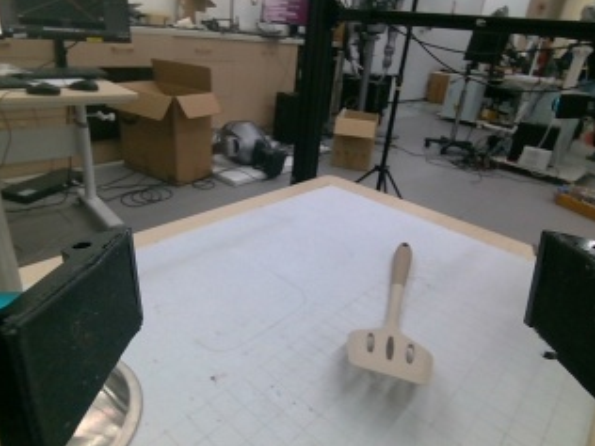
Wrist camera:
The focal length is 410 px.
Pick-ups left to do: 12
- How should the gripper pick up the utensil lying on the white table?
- Grip it around the handle
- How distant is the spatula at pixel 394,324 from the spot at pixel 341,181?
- 0.5m.
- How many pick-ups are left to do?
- 12 pick-ups
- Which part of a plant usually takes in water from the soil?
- The roots
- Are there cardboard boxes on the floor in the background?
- Yes, there are
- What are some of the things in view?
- Table, kitchen utensil, cardboard boxes, tripod, monitor
